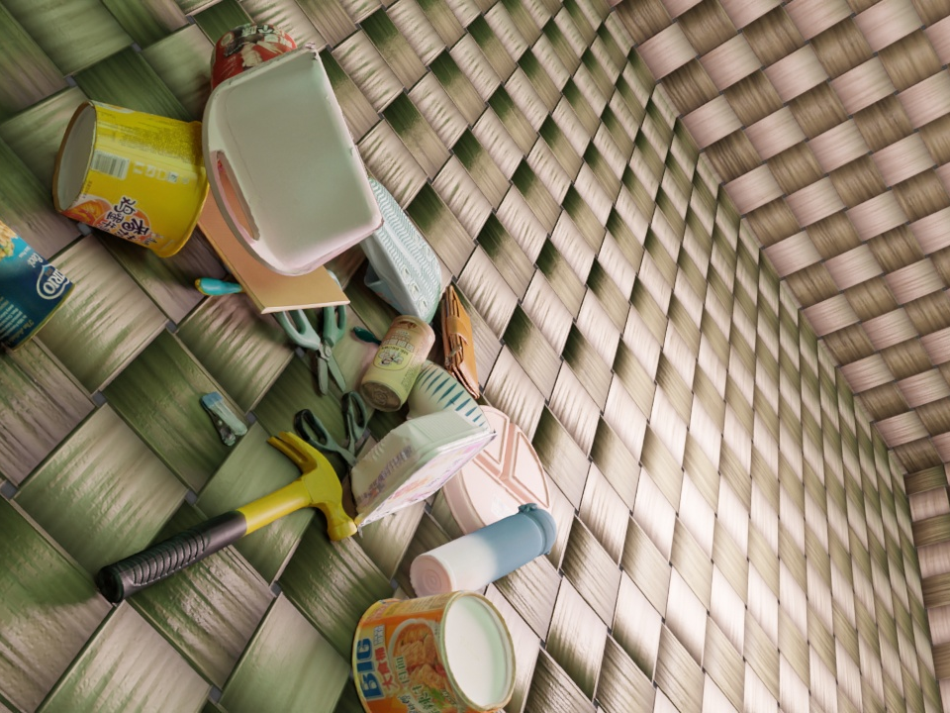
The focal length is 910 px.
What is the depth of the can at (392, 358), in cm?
111.3
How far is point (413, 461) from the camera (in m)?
0.990
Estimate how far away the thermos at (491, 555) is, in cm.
108.7
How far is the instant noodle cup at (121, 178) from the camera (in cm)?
86.7
